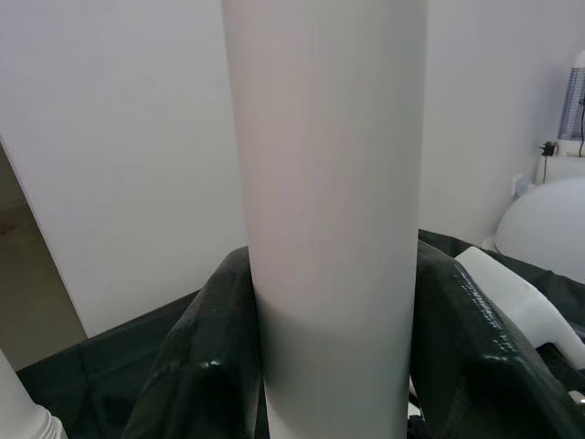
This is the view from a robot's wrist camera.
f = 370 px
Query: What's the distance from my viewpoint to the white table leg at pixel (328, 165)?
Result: 5.9 cm
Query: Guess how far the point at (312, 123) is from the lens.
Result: 5.9 cm
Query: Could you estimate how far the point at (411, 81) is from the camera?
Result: 6.1 cm
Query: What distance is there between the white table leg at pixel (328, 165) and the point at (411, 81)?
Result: 2.0 cm
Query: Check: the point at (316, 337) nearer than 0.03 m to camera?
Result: Nope
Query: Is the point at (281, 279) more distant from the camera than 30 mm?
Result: Yep
